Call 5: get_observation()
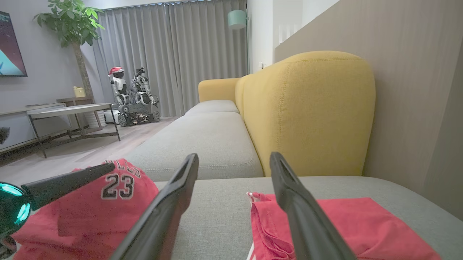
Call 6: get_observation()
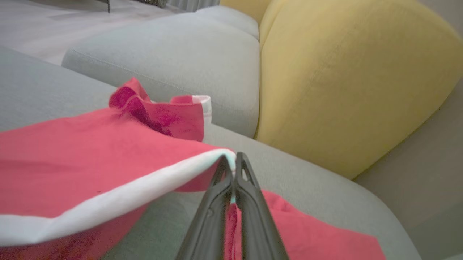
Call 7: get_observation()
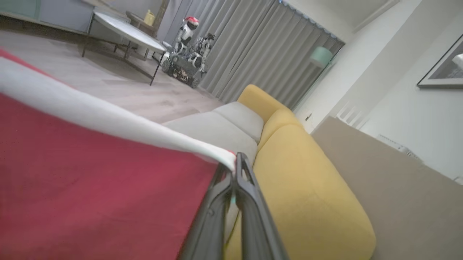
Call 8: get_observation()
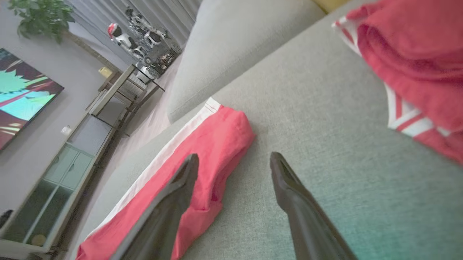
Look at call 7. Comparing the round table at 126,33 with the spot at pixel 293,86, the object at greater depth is the spot at pixel 293,86.
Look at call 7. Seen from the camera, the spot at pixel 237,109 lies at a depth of 2.20 m.
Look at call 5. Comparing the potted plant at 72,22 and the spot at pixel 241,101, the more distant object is the potted plant at 72,22.
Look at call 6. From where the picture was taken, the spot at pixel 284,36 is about 0.67 m away.
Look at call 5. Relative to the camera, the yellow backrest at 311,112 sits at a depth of 0.50 m.
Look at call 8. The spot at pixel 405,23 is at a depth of 0.11 m.
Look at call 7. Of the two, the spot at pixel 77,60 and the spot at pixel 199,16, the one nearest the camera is the spot at pixel 77,60.
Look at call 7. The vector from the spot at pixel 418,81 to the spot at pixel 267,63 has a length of 2.57 m.
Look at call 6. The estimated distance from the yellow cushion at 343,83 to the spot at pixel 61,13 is 2.12 m.
